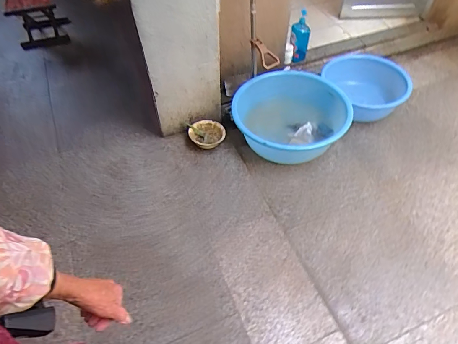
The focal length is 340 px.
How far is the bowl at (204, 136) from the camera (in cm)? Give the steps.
Opposite edges: (187, 134), (226, 134)
Real size ≈ 18.5 cm
Size in pixels = 226 − 187 = 39 px
Distance from the camera = focal length × real size ÷ size in pixels = 340 × 18.5 ÷ 39 = 161.3 cm
